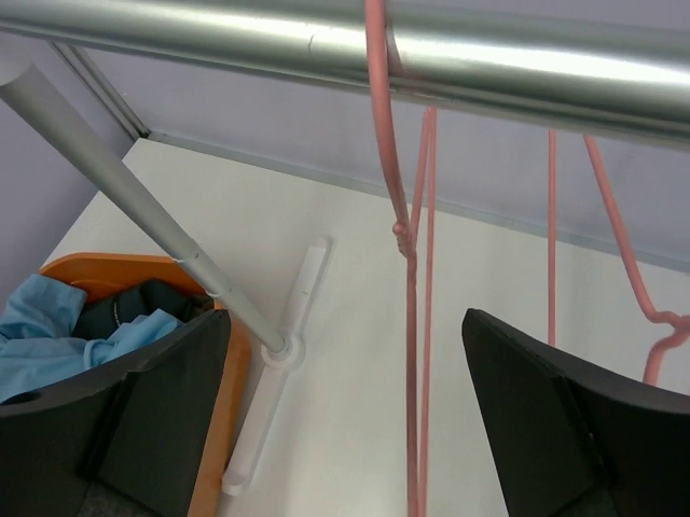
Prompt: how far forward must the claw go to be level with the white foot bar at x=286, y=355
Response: Around 0.192m to go.

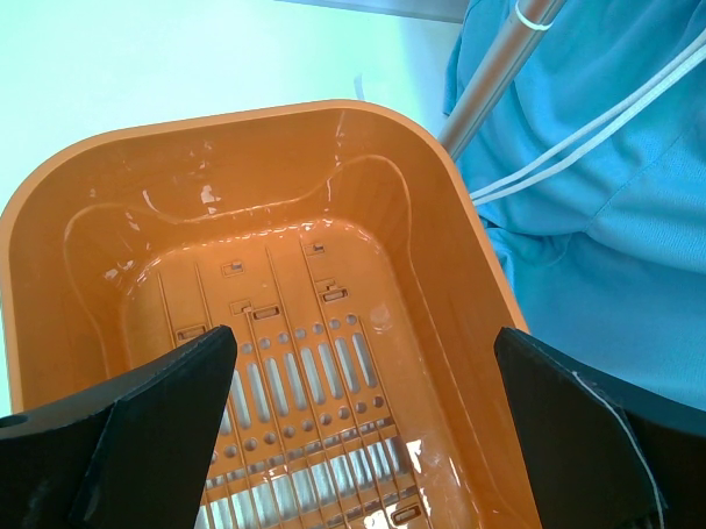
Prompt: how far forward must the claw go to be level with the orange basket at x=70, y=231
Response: Around 0.127m to go.

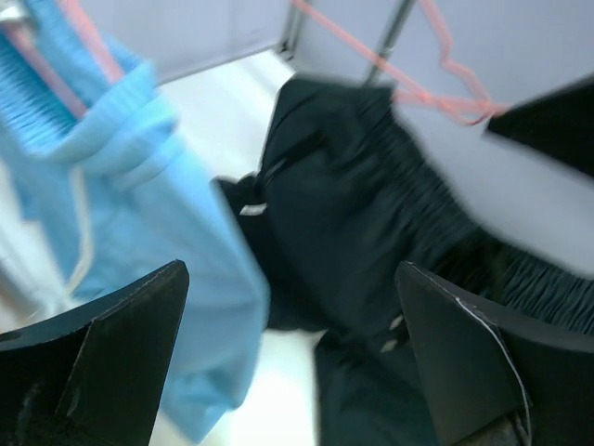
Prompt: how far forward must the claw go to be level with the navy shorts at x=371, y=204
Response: Around 0.122m to go.

